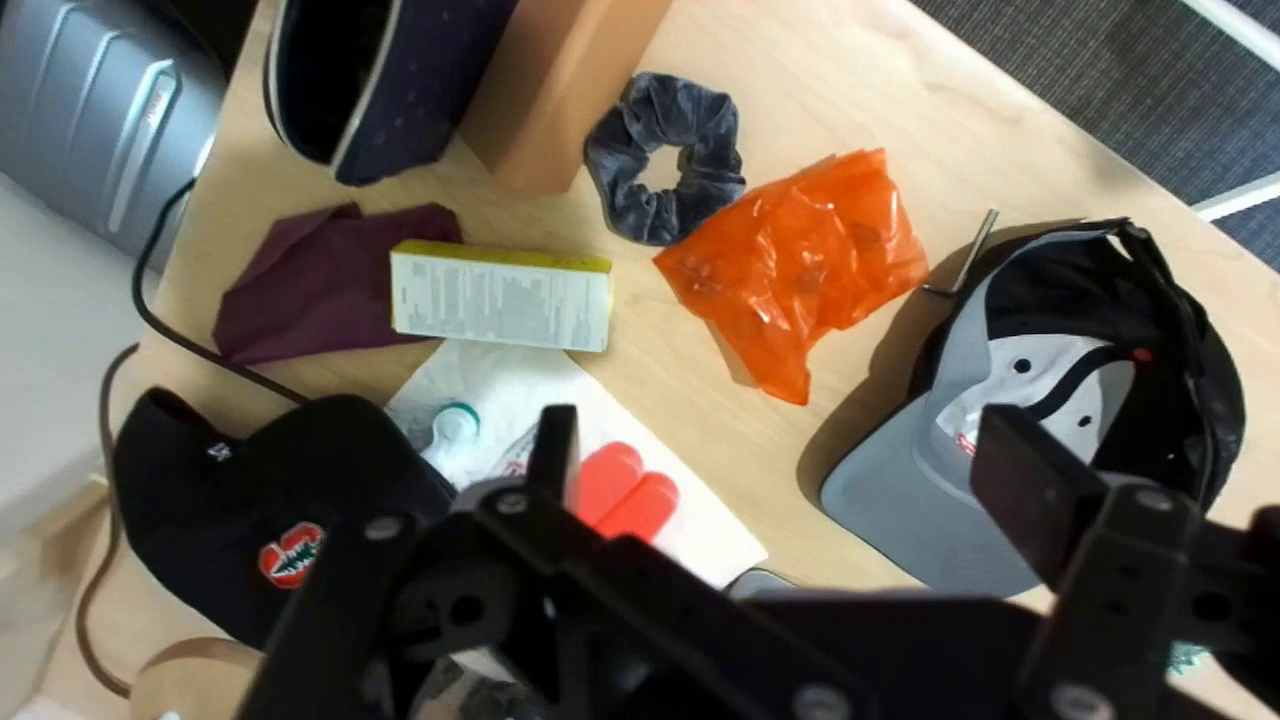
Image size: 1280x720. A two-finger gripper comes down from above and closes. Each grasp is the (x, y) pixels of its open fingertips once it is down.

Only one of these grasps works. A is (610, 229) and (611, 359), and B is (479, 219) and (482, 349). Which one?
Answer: B

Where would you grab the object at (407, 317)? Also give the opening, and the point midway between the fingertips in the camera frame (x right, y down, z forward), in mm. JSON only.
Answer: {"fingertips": [[486, 220], [518, 351]], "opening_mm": 88, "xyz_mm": [-90, -47, 469]}

